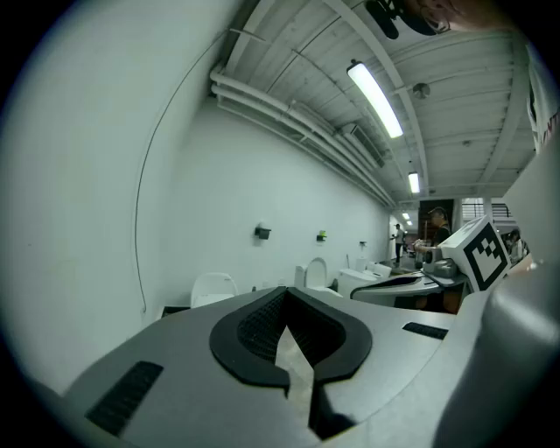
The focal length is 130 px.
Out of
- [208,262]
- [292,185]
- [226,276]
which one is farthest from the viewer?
[292,185]

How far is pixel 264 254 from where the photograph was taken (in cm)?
169.8

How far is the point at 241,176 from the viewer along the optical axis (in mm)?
1502

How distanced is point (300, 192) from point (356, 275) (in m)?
1.738

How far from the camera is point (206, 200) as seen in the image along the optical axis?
129.7cm

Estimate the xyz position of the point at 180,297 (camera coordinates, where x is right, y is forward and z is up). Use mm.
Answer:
(-1125, 1121, -824)

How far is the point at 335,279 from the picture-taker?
260.3 centimetres

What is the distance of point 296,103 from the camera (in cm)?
125.1

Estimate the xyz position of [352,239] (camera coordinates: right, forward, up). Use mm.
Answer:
(1649, 2931, -385)

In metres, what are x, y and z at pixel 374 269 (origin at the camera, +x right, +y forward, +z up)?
(2.248, 2.756, -1.147)

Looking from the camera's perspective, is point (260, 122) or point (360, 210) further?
point (360, 210)

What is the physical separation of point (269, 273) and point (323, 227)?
1.247 m

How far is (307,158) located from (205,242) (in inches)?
78.21

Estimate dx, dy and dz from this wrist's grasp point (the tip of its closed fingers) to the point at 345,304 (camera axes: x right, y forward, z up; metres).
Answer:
(0.032, -0.037, 0.000)

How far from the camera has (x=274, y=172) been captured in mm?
1754

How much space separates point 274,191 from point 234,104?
128.2cm

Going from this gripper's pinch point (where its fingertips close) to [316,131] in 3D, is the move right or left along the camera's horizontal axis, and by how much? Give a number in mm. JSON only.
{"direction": "right", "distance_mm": 446}

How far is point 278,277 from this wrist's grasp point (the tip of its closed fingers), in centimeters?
186.0

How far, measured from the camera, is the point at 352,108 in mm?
1363

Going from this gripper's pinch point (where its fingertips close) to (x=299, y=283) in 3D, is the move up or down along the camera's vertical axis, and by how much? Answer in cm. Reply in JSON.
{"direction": "down", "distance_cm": 71.8}

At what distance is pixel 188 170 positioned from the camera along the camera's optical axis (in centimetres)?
117.4

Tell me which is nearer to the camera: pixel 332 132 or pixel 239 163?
pixel 239 163

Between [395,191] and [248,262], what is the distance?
4.870 m

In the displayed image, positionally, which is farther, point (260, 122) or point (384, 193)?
point (384, 193)

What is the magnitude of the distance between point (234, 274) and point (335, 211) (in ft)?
6.978

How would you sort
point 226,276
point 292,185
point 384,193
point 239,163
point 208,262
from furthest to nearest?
point 384,193 > point 292,185 > point 239,163 > point 208,262 > point 226,276

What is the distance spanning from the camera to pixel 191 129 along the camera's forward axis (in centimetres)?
113.5
